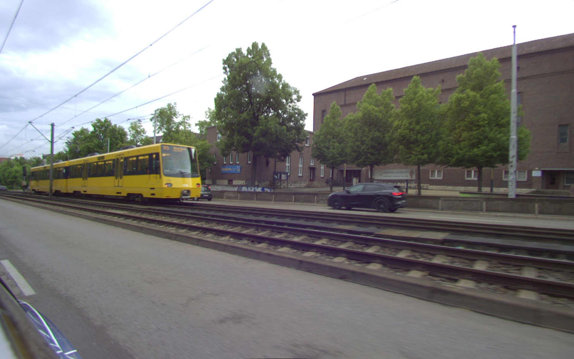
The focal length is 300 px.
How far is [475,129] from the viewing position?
22.7 meters

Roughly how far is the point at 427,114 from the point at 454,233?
2453cm

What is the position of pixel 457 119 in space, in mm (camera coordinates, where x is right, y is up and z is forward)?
(14849, 4900, 25360)

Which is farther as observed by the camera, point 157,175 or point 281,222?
point 157,175

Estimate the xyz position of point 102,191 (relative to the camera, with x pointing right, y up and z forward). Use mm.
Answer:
(-13343, -921, 22062)

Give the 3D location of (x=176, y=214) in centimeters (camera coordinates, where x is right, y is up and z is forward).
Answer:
(-482, -160, 1358)

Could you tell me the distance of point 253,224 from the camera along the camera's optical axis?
10227 mm

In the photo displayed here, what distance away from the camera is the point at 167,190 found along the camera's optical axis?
15.8 metres

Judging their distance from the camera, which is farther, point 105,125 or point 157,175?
point 105,125

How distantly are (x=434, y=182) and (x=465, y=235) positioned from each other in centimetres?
3929

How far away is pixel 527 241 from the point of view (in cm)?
583

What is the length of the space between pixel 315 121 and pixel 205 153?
145ft

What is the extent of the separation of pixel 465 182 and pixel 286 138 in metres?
26.8

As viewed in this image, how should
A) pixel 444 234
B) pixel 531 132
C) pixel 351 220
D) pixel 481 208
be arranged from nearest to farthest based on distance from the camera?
pixel 444 234 → pixel 351 220 → pixel 481 208 → pixel 531 132

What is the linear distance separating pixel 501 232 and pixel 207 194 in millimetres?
13642

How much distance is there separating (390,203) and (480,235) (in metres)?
8.74

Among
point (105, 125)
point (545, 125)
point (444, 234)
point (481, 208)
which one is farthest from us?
point (105, 125)

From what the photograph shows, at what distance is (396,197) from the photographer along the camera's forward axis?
50.9 feet

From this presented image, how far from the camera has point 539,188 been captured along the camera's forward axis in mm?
35407

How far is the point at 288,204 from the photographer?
23.3 meters

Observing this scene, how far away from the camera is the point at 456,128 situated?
24.8 metres

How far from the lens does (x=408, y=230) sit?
8.26m

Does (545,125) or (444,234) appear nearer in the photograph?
(444,234)
